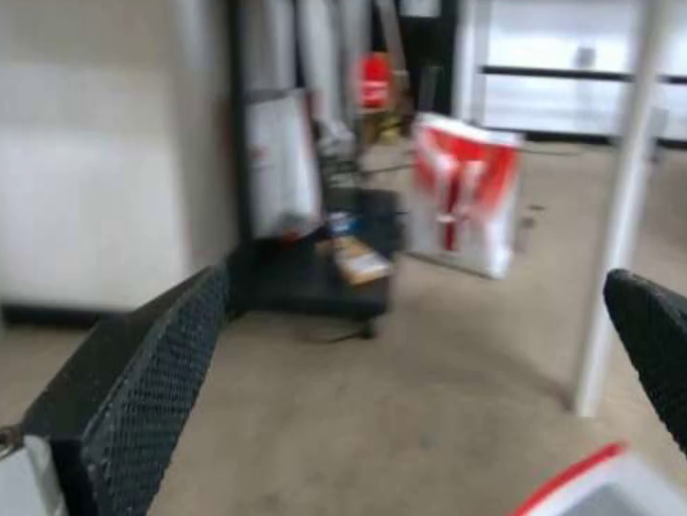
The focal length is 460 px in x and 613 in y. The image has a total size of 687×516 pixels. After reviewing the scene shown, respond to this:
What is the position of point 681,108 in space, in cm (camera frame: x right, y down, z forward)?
(197.0, -65.5, 254.6)

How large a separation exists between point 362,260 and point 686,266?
3.396 feet

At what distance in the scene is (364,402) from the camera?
849 millimetres

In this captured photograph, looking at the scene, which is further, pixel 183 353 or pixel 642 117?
pixel 642 117

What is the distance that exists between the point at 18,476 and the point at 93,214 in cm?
100.1

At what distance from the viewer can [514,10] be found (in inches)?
101.00

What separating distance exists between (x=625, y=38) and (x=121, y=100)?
269.9 cm

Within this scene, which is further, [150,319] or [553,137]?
[553,137]

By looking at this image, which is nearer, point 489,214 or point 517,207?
point 489,214

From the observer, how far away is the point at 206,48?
98.1 centimetres

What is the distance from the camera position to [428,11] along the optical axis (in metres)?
2.534

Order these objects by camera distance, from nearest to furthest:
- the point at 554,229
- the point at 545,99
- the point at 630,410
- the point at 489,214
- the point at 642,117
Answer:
the point at 642,117
the point at 630,410
the point at 489,214
the point at 554,229
the point at 545,99

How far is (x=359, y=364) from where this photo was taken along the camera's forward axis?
94.3cm

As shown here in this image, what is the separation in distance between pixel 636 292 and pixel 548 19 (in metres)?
2.872

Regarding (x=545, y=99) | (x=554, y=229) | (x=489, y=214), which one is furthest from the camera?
(x=545, y=99)

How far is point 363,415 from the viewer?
2.709ft

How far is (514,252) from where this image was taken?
1400mm

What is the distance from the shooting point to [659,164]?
2312 mm

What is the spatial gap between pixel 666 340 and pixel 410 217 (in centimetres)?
125.0

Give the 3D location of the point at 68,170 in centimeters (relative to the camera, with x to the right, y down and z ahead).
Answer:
(-53.5, -12.7, 92.8)

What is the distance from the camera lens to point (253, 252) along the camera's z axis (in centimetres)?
105.7

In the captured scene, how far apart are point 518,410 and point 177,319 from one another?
0.833 metres

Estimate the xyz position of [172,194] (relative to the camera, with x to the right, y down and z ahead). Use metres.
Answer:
(-0.331, -0.092, 0.913)
